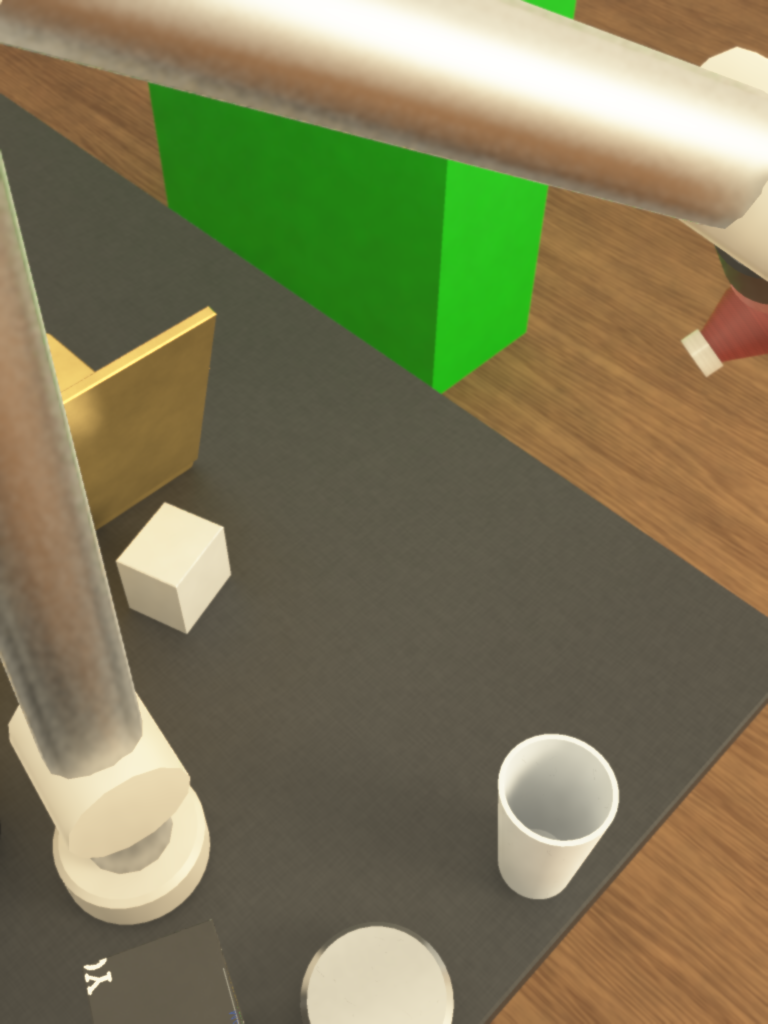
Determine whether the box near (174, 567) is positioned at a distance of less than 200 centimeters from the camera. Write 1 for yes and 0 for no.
1
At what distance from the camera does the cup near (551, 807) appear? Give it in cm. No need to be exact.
Roughly 67 centimeters from the viewpoint.
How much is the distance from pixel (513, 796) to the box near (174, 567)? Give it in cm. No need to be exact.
Best guess: 28 centimeters.
